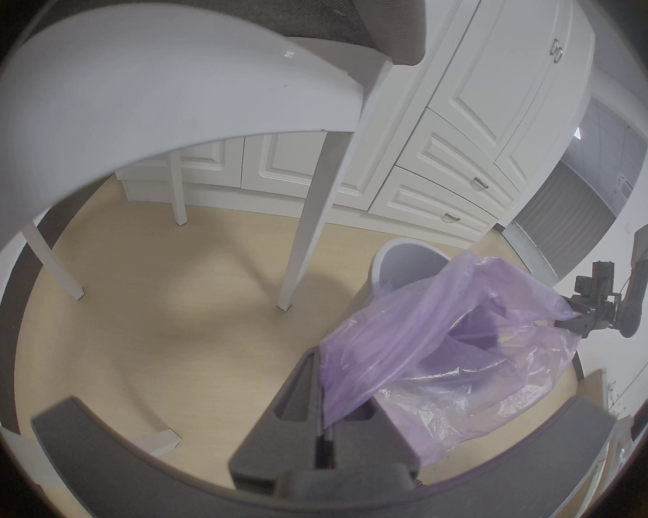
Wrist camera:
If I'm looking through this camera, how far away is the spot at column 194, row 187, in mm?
approximately 428 mm
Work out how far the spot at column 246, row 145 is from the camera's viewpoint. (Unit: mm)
approximately 375 mm
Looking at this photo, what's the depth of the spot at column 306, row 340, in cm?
approximately 35.1 cm
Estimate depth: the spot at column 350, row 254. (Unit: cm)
approximately 56.4 cm
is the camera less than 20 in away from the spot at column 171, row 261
yes
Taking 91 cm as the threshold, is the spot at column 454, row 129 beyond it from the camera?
no
